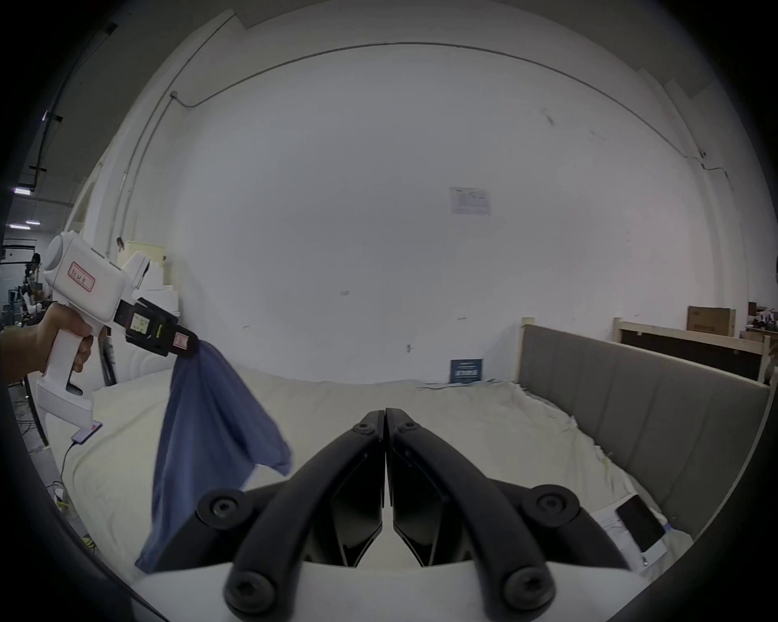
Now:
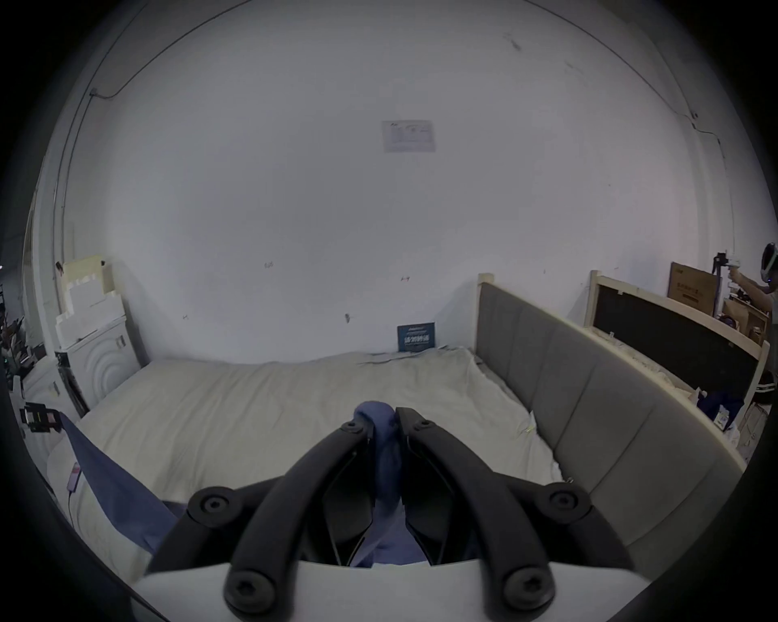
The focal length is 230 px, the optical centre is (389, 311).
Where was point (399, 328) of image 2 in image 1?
[452, 362]
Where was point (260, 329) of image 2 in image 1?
[324, 349]
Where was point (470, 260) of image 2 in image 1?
[514, 307]
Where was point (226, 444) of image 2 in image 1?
[294, 436]
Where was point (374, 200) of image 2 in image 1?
[441, 251]
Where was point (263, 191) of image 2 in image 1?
[347, 230]
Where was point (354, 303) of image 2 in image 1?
[416, 336]
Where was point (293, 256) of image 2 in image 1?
[368, 289]
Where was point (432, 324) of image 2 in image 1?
[480, 361]
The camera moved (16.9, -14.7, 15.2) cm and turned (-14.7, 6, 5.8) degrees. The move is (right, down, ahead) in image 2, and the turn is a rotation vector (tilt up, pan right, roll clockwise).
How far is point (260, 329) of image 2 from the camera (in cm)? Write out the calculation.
In image 1: (324, 349)
Lens distortion: too large to triangulate
Depth: about 103.3 cm
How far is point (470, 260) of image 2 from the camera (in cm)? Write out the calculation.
In image 1: (514, 307)
Lens distortion: too large to triangulate
Depth: about 99.0 cm
